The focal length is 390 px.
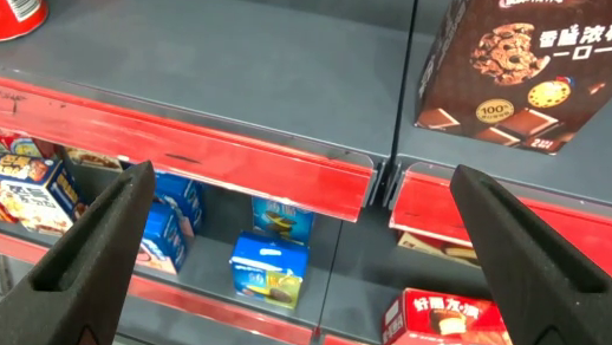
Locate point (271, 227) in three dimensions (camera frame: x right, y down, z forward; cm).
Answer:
(-5.5, 8.5, 58.9)

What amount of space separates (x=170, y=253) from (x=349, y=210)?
363 millimetres

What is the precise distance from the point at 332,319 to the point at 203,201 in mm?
272

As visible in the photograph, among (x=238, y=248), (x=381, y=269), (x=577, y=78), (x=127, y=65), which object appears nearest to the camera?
(x=577, y=78)

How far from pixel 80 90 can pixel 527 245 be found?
272 millimetres

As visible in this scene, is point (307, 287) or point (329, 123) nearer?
point (329, 123)

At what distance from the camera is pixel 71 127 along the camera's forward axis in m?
0.27

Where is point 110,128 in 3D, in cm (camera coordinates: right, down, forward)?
(-13.6, -3.1, 25.9)

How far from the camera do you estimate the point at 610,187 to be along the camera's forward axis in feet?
0.77

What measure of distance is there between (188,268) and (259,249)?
6.49 inches

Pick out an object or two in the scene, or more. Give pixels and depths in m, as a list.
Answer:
- red shelf rail (258, 154): 0.244 m

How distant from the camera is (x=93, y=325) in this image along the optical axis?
0.07 metres

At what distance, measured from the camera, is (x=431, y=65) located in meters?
0.24

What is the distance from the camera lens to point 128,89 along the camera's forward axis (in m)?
0.26

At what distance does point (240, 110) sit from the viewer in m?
0.25

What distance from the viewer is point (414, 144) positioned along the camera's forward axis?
0.791 feet

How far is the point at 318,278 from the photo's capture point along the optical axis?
59.4cm

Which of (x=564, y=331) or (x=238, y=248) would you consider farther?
(x=238, y=248)
